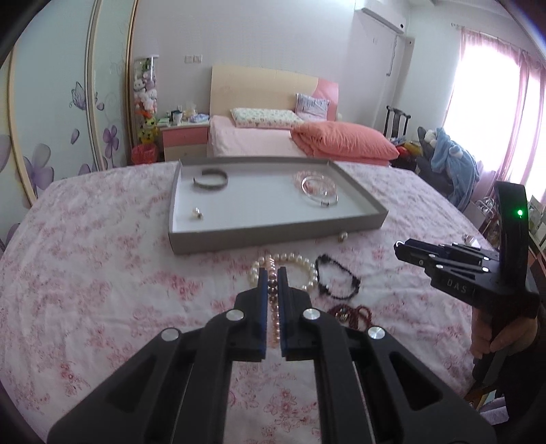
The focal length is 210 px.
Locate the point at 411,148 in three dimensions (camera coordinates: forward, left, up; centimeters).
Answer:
(190.9, -159.0, 84.8)

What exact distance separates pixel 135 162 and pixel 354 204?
1915 millimetres

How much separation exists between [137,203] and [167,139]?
1.73m

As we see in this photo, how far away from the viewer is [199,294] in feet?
0.65

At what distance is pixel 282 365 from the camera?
153 mm

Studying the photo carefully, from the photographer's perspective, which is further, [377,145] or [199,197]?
[377,145]

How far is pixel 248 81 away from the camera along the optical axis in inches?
70.75

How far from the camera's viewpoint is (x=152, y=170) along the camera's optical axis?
381mm

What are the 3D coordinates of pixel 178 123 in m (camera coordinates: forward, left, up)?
(1.652, 0.872, 0.922)

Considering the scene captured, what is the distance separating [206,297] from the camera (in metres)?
0.20

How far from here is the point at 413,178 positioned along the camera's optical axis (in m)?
0.60

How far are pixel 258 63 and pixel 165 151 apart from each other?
4.364 ft

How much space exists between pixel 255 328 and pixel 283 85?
7.883ft

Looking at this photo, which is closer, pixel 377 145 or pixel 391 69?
pixel 377 145

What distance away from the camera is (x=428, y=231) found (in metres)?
0.35

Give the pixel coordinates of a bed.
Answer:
(259, 140)

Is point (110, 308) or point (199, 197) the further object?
point (199, 197)

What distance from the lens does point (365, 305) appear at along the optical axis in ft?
0.69
